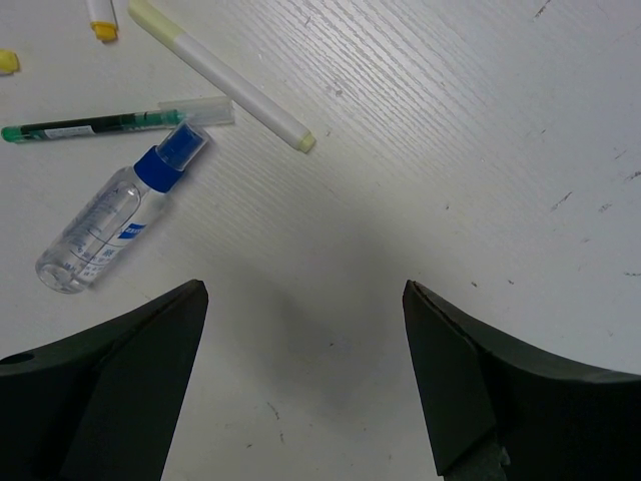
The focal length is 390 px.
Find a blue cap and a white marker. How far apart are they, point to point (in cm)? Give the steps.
Blue cap: pixel (161, 167), depth ≈ 21.4 cm
White marker: pixel (147, 17), depth ≈ 21.4 cm
Offset in the image plane ≈ 8.4 cm
Depth offset = 21.4 − 21.4 = 0.0 cm
Distance = √(offset in the image plane² + depth offset²) = √(8.4² + 0.0²) = 8.4 cm
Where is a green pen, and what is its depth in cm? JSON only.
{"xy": [214, 110], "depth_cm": 22.6}
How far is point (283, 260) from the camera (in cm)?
24.5
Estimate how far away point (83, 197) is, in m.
0.246
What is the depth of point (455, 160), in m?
0.222
